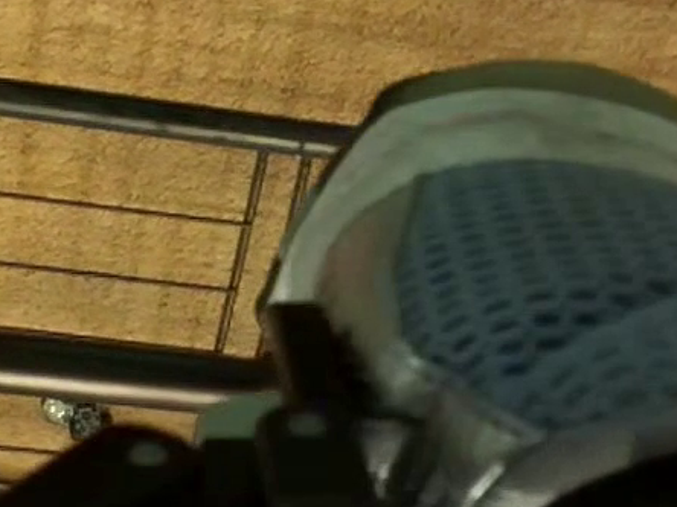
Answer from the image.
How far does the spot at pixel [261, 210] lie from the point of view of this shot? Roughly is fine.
583 millimetres
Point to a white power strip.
not in frame
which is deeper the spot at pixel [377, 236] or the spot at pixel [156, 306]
the spot at pixel [156, 306]
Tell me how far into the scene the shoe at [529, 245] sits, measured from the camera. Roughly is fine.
150 millimetres
